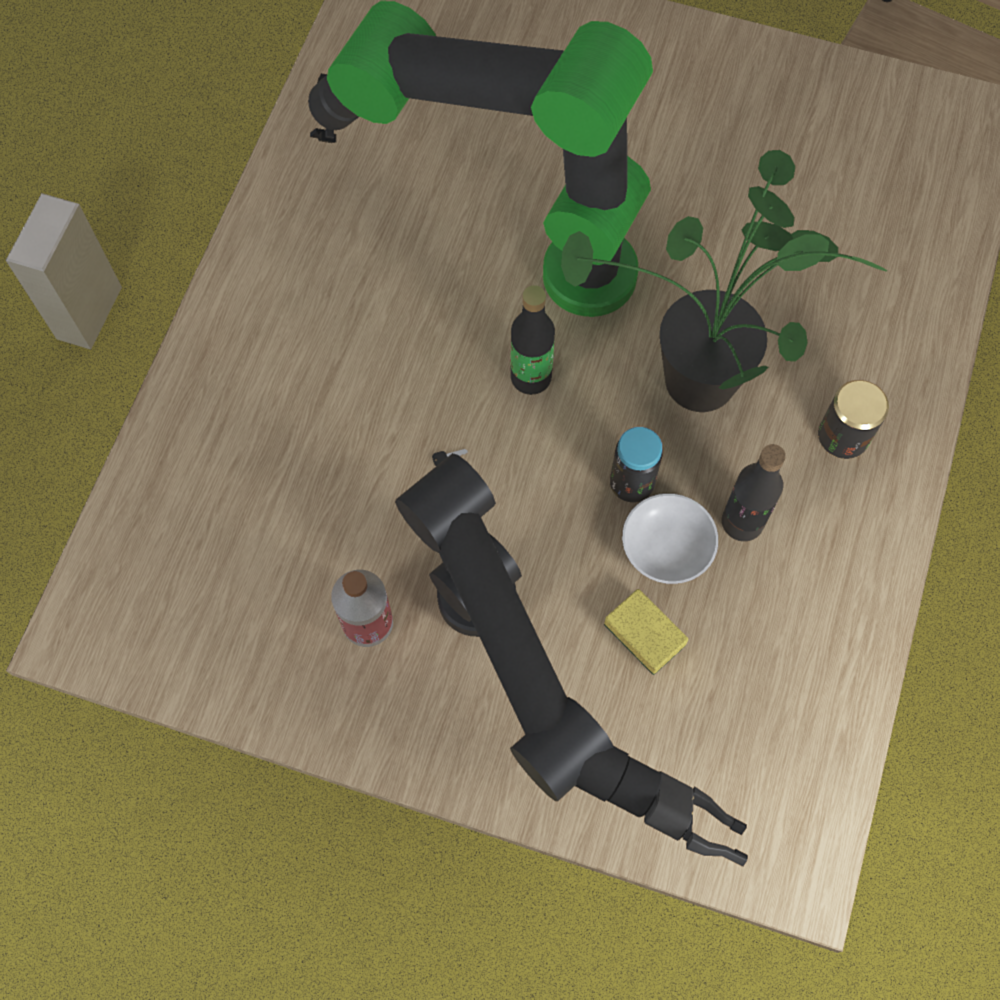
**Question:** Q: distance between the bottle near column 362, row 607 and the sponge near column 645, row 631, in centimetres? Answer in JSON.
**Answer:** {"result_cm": 38}

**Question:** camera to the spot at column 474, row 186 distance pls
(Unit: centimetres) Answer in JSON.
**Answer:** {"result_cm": 209}

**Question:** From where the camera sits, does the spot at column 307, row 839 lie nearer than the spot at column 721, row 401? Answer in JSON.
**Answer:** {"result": false}

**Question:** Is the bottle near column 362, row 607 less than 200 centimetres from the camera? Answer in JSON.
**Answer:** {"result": true}

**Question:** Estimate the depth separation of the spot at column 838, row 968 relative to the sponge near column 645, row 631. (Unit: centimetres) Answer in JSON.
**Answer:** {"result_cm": 64}

